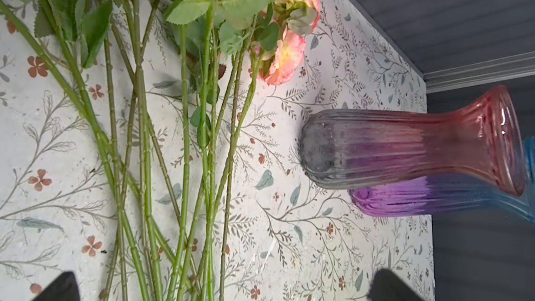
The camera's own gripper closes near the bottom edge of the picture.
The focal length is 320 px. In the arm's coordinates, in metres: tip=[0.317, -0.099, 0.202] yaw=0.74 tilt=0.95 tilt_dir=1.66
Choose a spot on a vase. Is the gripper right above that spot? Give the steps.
Vase: at (360, 148)
Going straight down, the gripper lands at: (57, 232)
Gap right in the image ≈ 0.298 m
Gap up in the image ≈ 0.070 m
Image right, in the arm's axes = (cos(yaw), sin(yaw)) = (cos(0.74), sin(0.74)) = (0.738, 0.674)
Image up, in the arm's axes = (-sin(yaw), cos(yaw)) = (-0.674, 0.738)
Move = gap right × image right + gap up × image up = 0.298 × (0.738, 0.674) + 0.070 × (-0.674, 0.738) = (0.173, 0.253) m
Goal = tip + move = (0.317, -0.099) + (0.173, 0.253) = (0.490, 0.154) m
Distance to move = √(0.173² + 0.253²) = 0.306 m
Lined up (within 0.02 m)? 0.306 ≥ 0.02, so no
